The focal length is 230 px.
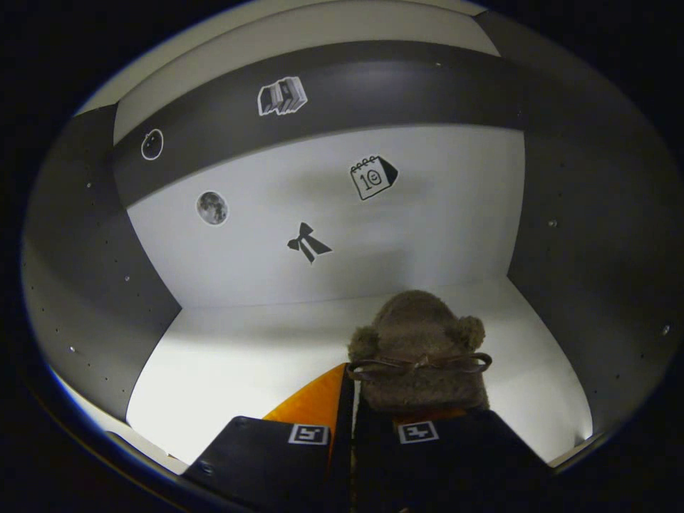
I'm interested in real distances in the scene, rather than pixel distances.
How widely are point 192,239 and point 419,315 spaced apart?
0.879ft

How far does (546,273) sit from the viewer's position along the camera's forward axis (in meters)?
0.158

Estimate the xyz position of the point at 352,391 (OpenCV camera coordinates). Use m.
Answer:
(0.004, 0.073, 0.092)

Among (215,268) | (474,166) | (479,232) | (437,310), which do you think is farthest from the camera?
(215,268)

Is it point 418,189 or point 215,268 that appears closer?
point 418,189

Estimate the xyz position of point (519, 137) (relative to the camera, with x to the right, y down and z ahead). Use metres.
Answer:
(0.179, -0.144, 0.150)

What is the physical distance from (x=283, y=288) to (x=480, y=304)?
0.759 ft

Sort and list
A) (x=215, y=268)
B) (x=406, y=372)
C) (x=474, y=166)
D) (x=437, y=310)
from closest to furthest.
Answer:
1. (x=406, y=372)
2. (x=437, y=310)
3. (x=474, y=166)
4. (x=215, y=268)

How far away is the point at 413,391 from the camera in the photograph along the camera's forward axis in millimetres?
82

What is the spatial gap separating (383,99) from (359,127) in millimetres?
40

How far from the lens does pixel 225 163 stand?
193 millimetres

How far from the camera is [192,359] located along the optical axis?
20.8 cm

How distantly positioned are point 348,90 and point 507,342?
300mm

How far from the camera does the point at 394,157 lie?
18.6cm

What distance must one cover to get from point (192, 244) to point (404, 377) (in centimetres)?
27.9

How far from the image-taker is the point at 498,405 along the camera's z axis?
0.351 feet

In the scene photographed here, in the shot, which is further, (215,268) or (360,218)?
(215,268)

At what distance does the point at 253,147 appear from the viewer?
0.185 metres

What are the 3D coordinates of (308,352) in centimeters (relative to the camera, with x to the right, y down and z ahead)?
(-3.4, 10.7, 20.7)

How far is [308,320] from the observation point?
25.0cm

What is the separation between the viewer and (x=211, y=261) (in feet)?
0.840

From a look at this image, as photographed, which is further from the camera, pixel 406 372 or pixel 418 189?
pixel 418 189

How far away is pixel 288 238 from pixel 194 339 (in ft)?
0.670
